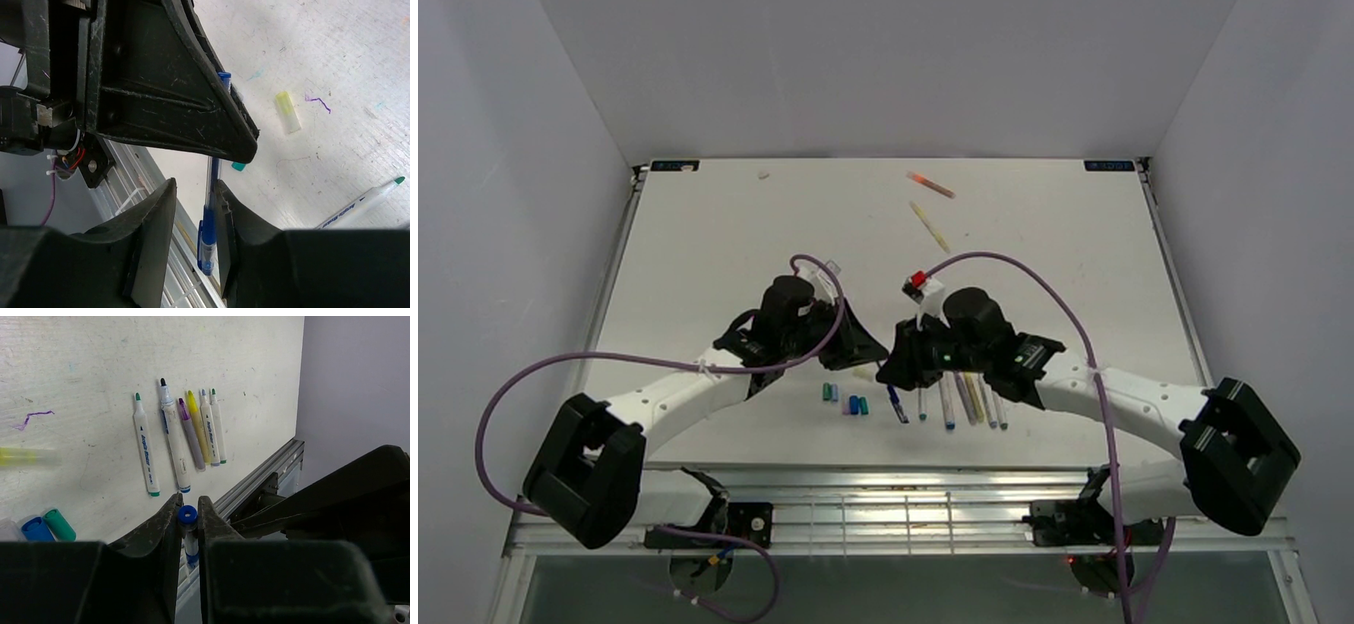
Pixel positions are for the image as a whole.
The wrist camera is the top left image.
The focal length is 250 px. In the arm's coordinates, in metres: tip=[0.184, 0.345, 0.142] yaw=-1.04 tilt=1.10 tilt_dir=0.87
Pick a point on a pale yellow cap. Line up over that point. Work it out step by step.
Pale yellow cap: pixel (287, 111)
Going straight down, the gripper lands at: (266, 186)
Gap right in the image ~ 0.025 m
Gap up in the image ~ 0.072 m
Image right, in the arm's axes = (cos(yaw), sin(yaw)) = (cos(-1.04), sin(-1.04)) = (0.506, -0.862)
Image up, in the arm's axes = (-sin(yaw), cos(yaw)) = (0.862, 0.506)
Move = gap right * image right + gap up * image up = 0.025 * (0.506, -0.862) + 0.072 * (0.862, 0.506) = (0.075, 0.015) m
Goal = tip + move = (0.184, 0.345) + (0.075, 0.015) = (0.259, 0.360) m
Distance to move = sqrt(0.075**2 + 0.015**2) = 0.076 m
Already lined up (within 0.02 m)? 0.076 >= 0.02, so no
